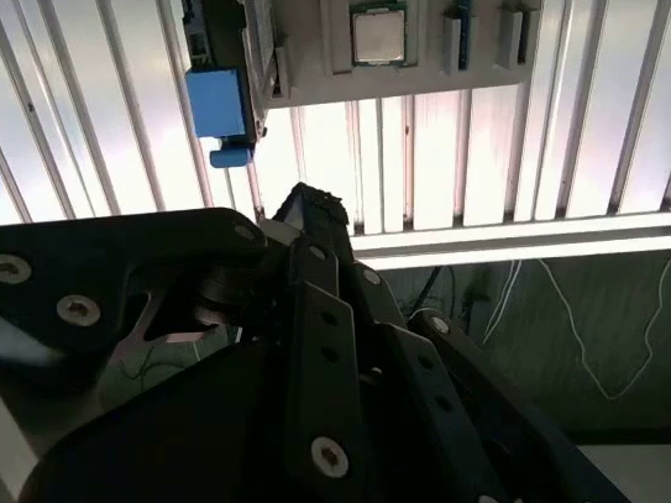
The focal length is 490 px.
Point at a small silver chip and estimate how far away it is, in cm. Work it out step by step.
Position in the image: (378, 30)
Opposite edges: (379, 9), (379, 63)
Size in the image = 63 - 9 = 54 px
Real size ≈ 3.2 cm
Depth = focal length · real size / size in the image = 490 · 3.2 / 54 = 29.0 cm
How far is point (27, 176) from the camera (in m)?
0.397
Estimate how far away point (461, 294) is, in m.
1.451
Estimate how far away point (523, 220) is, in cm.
39.6
